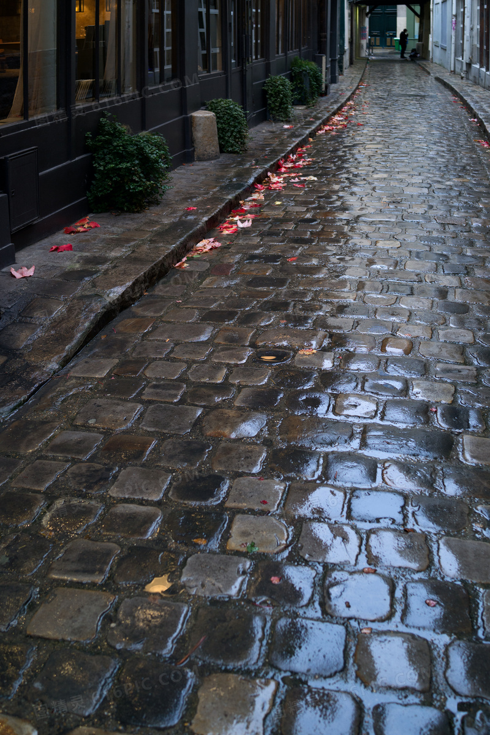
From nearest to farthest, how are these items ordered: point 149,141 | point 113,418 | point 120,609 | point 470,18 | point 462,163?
point 120,609, point 113,418, point 149,141, point 462,163, point 470,18

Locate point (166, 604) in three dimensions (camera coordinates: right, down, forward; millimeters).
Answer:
(-273, 824, 2299)

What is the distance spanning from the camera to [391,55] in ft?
168

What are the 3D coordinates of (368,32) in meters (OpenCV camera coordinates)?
(10.84, -29.40, 58.12)

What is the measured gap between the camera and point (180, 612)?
2264 mm

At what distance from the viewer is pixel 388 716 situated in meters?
1.90

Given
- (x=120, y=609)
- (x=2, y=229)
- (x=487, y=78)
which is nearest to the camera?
(x=120, y=609)

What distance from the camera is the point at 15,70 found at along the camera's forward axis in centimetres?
552

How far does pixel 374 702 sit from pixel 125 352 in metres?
2.80

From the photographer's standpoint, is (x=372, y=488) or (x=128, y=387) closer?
(x=372, y=488)

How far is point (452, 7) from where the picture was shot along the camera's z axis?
29.7 metres

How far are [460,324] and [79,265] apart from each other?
2916 millimetres

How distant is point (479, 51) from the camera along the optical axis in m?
22.8

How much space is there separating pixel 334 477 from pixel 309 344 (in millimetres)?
1491

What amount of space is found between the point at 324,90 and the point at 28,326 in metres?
16.7

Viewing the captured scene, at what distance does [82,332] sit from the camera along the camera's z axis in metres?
4.34

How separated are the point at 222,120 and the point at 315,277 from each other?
5.25 metres

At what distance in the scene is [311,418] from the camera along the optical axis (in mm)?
3445

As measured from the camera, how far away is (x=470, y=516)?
2.70 m

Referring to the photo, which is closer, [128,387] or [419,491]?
[419,491]

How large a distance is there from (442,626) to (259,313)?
2974mm

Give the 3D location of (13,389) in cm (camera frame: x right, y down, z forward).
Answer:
(-132, 12, 376)

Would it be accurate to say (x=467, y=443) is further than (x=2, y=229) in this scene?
No
